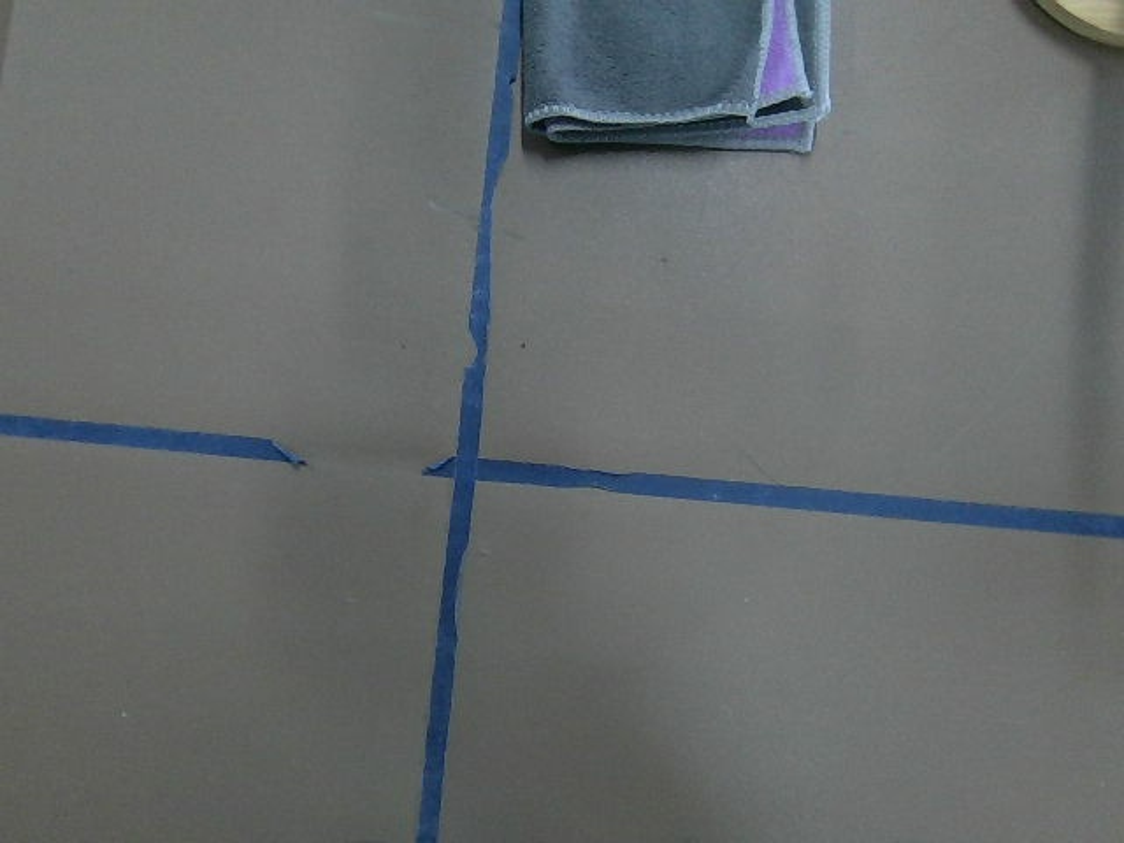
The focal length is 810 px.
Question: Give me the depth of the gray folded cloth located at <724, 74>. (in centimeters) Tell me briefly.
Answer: Somewhere near 34.9 cm.

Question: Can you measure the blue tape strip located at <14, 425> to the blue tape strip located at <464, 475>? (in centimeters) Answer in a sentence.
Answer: It comes to 21.1 cm.

